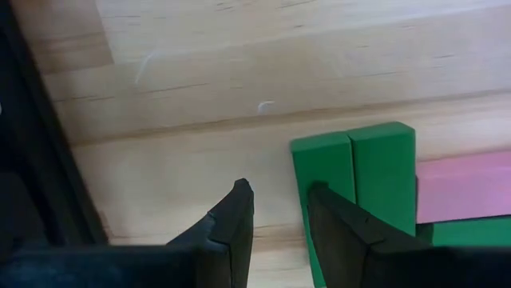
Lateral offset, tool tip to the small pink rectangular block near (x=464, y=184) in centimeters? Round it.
right: 7
